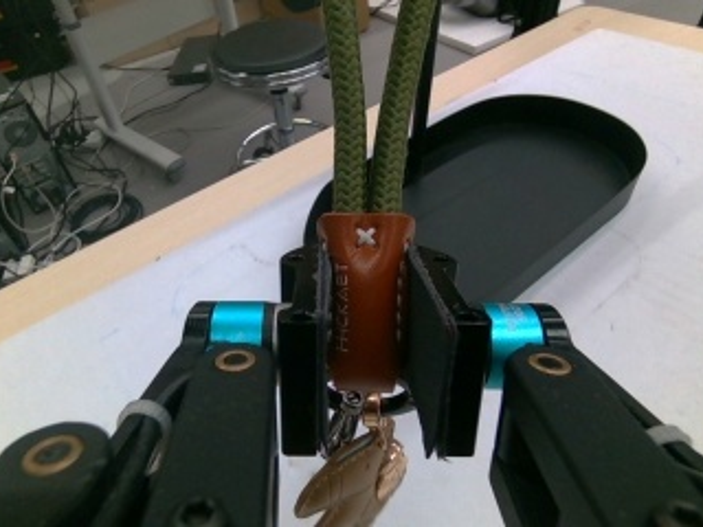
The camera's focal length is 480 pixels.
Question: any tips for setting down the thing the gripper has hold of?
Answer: lower it slowly until the dangling metal pieces are resting on something, then open the jaws gently.

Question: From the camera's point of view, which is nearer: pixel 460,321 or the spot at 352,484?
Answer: pixel 460,321

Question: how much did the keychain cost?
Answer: can't tell from a photo.

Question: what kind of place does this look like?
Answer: it looks like a lab or workshop, with a stool and lots of loose cables on the floor.

